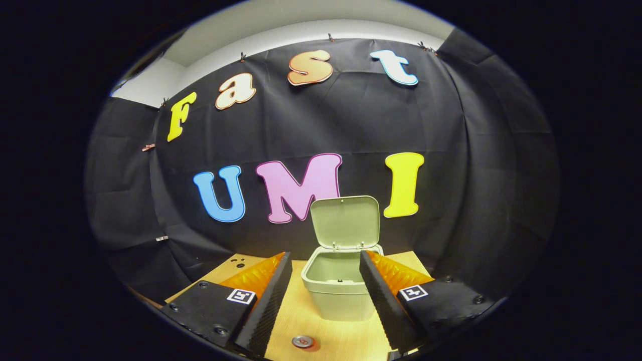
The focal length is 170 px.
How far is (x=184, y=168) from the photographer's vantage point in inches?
26.47

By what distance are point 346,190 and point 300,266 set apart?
1.725 feet

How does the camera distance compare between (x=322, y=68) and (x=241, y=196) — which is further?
(x=241, y=196)

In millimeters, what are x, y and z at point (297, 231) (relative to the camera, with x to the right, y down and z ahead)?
(-104, 237, 712)

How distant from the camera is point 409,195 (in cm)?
57.0

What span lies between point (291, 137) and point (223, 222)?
62.3cm

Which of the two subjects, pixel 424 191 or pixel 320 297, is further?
pixel 424 191

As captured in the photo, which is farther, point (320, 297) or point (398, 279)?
point (320, 297)

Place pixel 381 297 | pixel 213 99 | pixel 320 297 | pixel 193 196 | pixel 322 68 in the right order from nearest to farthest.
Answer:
pixel 381 297
pixel 320 297
pixel 322 68
pixel 213 99
pixel 193 196

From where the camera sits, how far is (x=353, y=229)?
43.7 centimetres

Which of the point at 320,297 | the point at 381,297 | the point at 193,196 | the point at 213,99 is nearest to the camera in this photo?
the point at 381,297

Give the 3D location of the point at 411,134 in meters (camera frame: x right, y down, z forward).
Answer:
(0.336, -0.215, 0.509)

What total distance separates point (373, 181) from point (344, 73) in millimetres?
507

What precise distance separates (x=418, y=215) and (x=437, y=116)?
480 millimetres

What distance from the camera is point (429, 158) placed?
0.52 m

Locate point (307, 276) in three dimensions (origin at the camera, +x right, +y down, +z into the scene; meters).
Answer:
(-0.033, 0.268, 0.362)

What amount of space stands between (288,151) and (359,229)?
0.41 metres

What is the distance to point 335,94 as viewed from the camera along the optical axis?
52.2cm

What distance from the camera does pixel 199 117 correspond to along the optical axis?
0.59 meters

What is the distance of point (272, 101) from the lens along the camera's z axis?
0.56 metres

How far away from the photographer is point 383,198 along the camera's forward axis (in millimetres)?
598

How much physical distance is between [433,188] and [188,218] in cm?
136.5

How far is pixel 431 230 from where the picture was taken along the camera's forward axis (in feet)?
1.97
